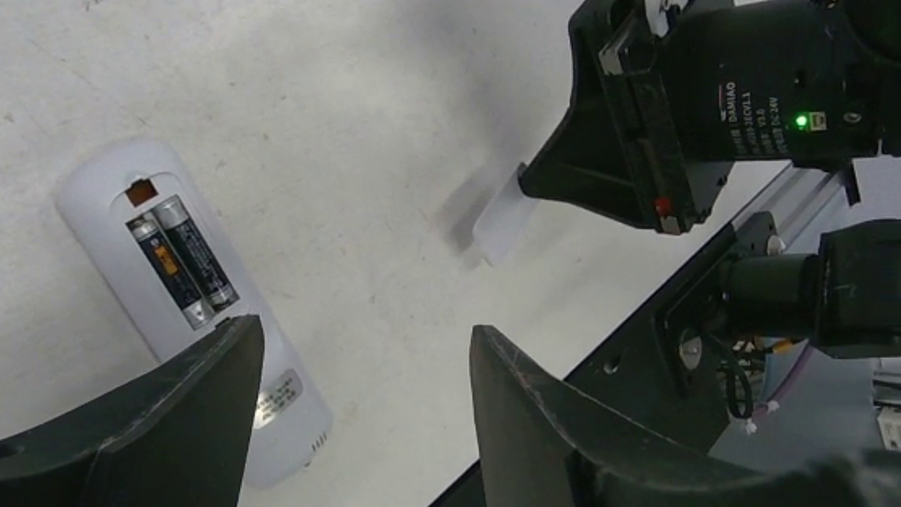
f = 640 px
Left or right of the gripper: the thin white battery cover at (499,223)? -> right
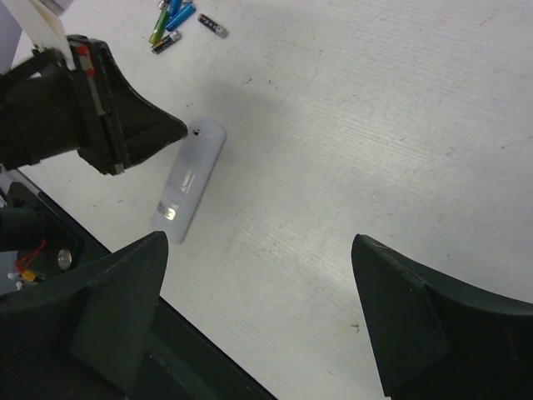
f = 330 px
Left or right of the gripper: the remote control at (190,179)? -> left
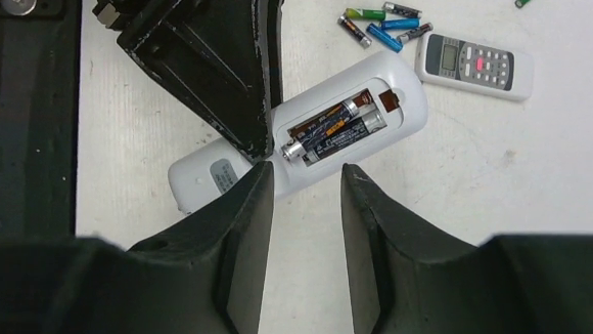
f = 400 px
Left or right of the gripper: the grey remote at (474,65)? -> right
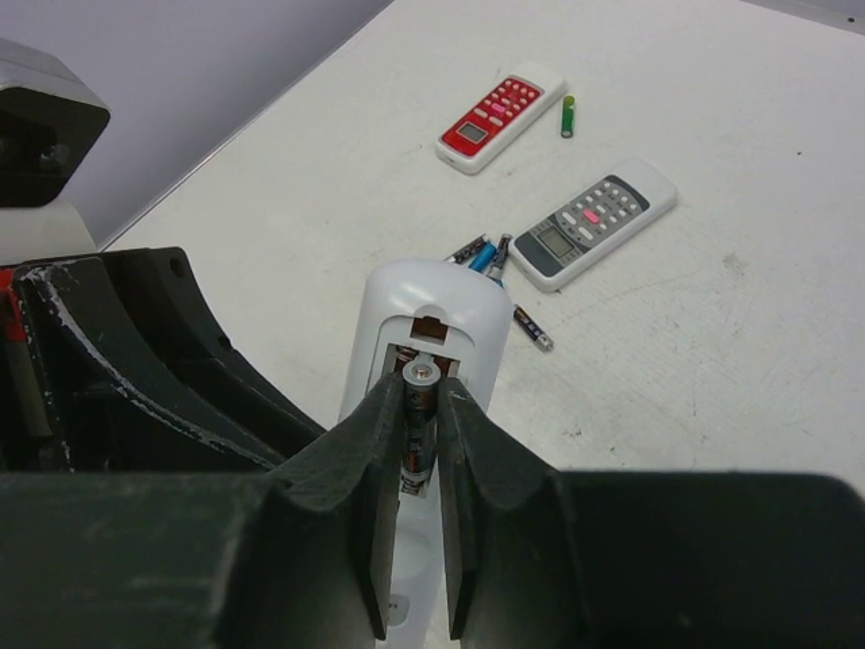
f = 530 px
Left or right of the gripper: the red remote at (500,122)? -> right
